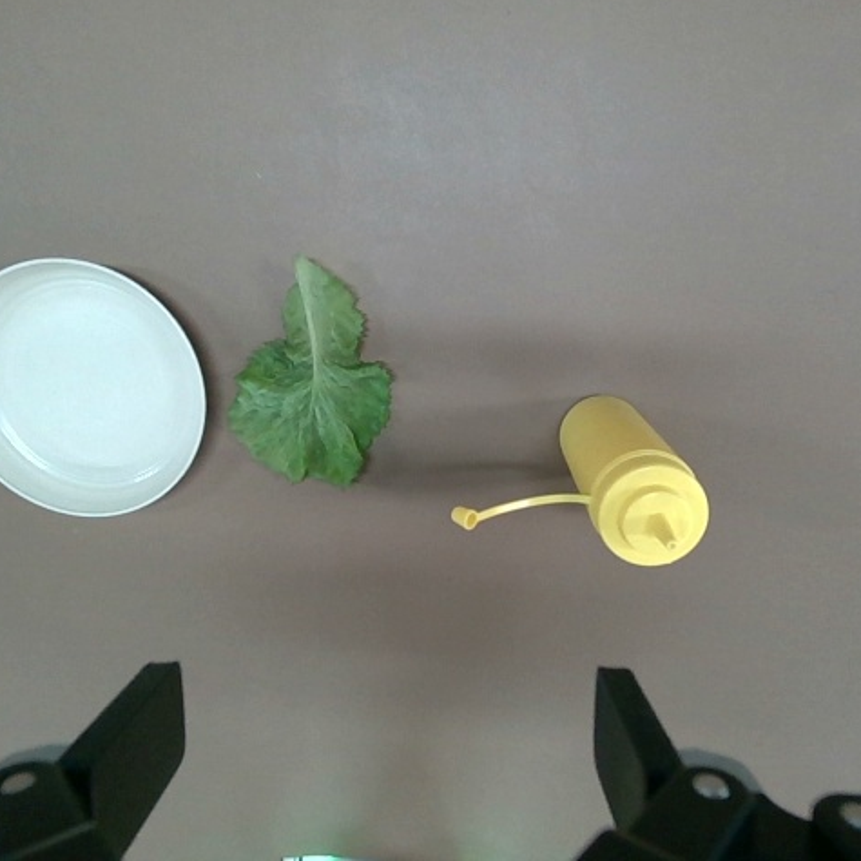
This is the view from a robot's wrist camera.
Prompt: Which object has less sideways clearance from the picture's right border, the yellow squeeze bottle at (638,490) or the lettuce leaf?
Response: the yellow squeeze bottle

Prompt: Would the yellow squeeze bottle at (638,490) appear on the left or right if this photo were shown unmirrored?
Response: right

Prompt: Suppose a half-photo thumbnail must exclude the part of the cream-white plate at (75,386). Which half, left or right, should it show?
Response: right

